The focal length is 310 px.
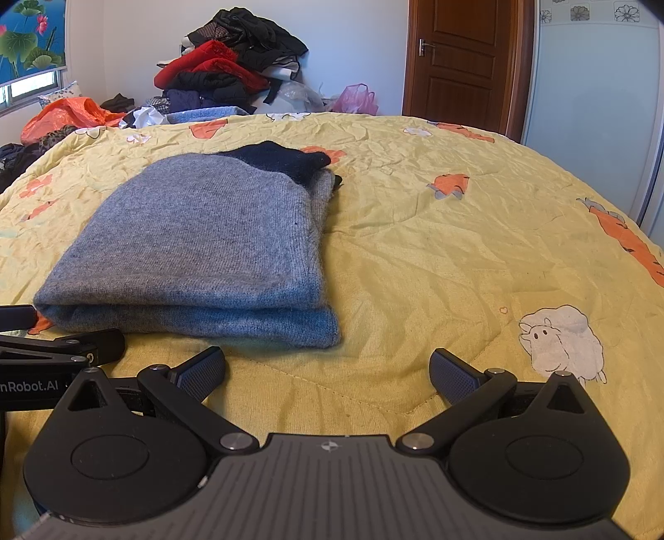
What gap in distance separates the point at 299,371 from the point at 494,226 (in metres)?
0.221

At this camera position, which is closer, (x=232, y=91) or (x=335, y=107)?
(x=232, y=91)

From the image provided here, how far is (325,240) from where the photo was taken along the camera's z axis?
229 millimetres

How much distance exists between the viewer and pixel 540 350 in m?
0.143

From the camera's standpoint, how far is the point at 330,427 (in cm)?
11.8

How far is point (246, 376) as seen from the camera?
0.137 metres

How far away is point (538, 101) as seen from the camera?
0.929 m

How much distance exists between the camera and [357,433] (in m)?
0.116

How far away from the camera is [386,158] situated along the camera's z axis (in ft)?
1.338

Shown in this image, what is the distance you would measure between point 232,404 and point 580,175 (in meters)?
1.203

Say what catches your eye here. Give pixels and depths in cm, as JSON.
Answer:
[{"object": "crinkled yellow quilt", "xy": [436, 258], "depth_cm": 21.2}]

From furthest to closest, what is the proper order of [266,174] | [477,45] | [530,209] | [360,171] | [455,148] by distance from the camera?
1. [477,45]
2. [455,148]
3. [360,171]
4. [530,209]
5. [266,174]

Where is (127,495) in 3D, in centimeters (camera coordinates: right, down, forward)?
(-3.4, 3.7, 3.4)

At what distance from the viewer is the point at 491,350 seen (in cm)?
14.8

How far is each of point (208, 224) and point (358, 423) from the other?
154 mm

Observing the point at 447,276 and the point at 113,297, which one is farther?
the point at 447,276

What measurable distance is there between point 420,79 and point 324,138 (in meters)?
1.990

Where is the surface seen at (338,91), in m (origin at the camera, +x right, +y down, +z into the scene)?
(0.082, -1.412, 2.031)
